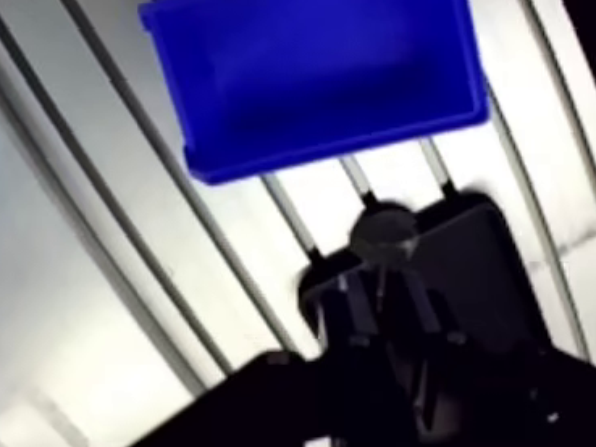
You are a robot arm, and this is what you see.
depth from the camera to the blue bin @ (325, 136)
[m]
0.328 m.
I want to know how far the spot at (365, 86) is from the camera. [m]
0.372 m.
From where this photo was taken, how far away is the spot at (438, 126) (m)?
0.313 m.
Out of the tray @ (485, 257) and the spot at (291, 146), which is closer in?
The spot at (291, 146).
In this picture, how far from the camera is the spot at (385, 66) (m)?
0.368 m.
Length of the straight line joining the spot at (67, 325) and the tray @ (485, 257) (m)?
0.300 m.
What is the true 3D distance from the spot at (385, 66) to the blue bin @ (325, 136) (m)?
0.074 m.
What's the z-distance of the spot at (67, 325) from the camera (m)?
0.425 m.
